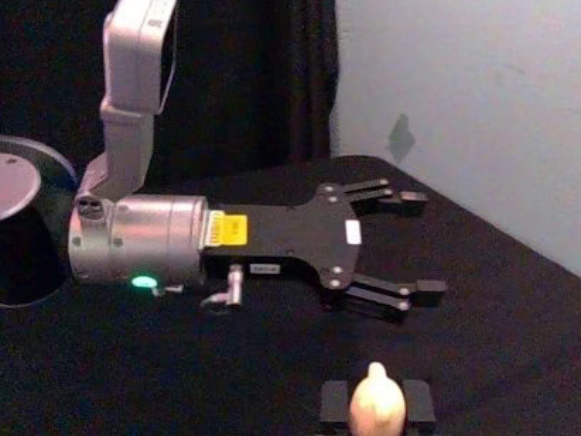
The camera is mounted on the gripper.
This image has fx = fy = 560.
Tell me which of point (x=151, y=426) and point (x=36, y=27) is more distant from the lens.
point (x=36, y=27)
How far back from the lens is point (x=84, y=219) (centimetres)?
32.7
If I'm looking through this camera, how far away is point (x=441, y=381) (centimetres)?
41.1
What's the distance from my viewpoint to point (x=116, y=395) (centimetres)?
41.8
